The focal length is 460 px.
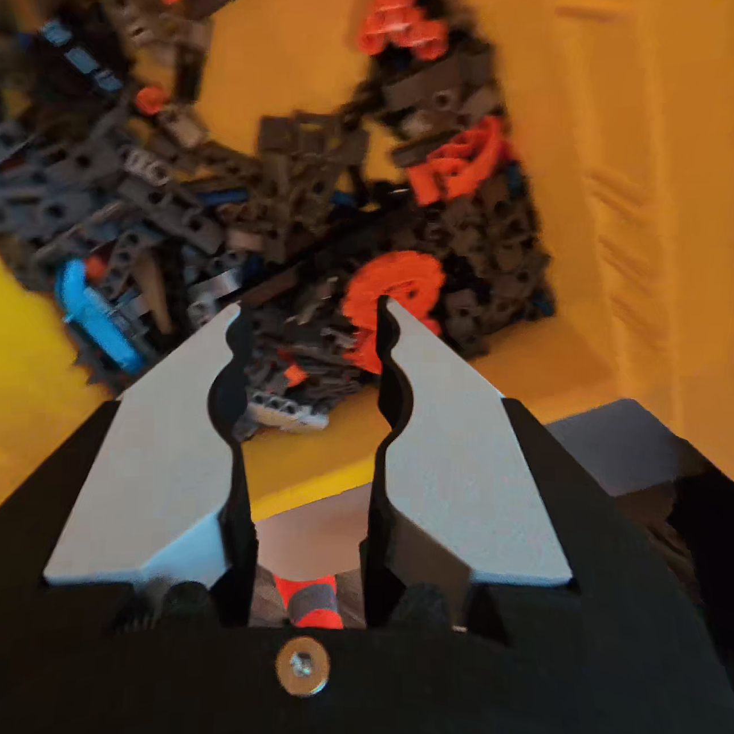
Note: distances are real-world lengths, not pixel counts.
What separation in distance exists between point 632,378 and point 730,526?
271 millimetres

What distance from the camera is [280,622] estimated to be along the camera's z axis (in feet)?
4.041

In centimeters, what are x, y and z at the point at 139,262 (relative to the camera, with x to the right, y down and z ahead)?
(-8.6, -4.0, 16.2)

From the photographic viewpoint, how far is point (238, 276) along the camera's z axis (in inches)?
6.95

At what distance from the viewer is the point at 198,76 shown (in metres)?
0.134

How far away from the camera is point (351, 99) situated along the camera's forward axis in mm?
151

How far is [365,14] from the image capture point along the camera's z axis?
0.135m

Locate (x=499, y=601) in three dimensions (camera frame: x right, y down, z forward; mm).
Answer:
(16, 30, 64)

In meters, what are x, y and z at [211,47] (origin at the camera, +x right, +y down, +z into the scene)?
(-0.049, -0.101, 0.134)

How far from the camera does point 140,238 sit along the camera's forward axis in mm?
150

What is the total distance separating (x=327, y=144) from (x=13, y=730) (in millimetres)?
157

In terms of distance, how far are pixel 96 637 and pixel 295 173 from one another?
0.482 feet

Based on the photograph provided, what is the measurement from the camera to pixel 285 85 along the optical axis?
14.5 centimetres

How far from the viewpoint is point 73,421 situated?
0.167 meters

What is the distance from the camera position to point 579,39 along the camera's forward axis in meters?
0.103
